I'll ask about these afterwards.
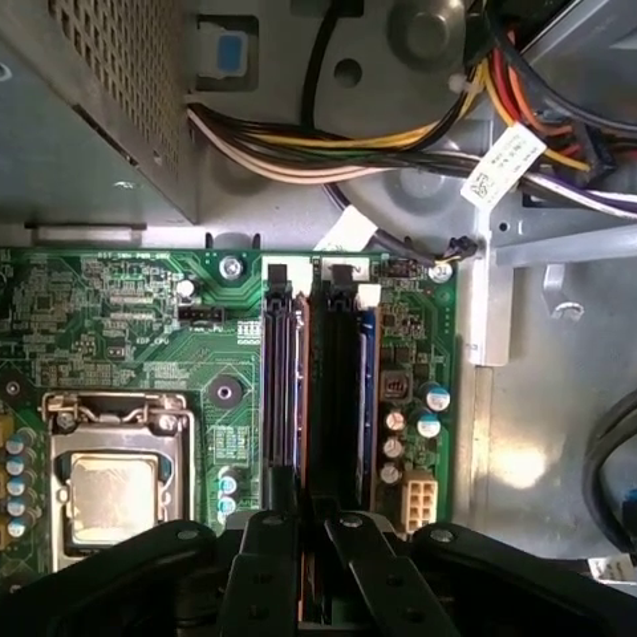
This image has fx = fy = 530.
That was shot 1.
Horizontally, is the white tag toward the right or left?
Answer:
right
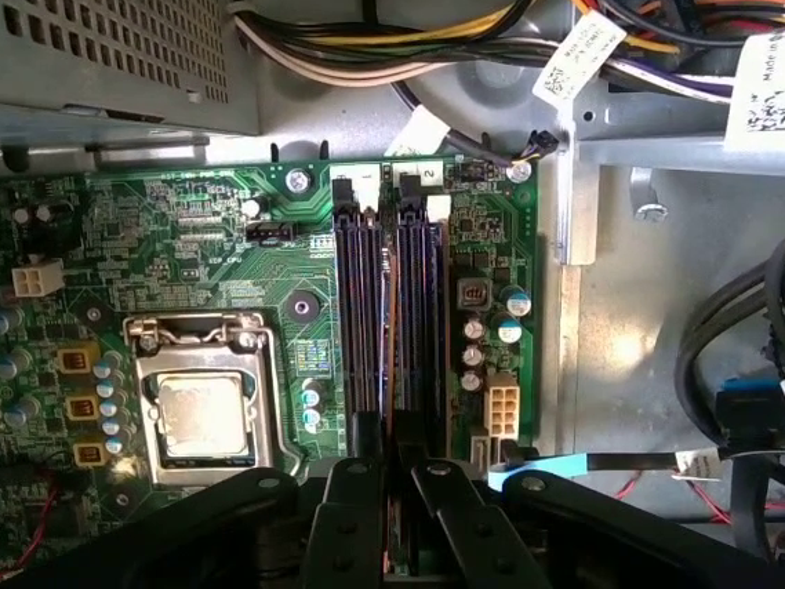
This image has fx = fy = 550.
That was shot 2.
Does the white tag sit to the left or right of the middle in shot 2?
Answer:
right
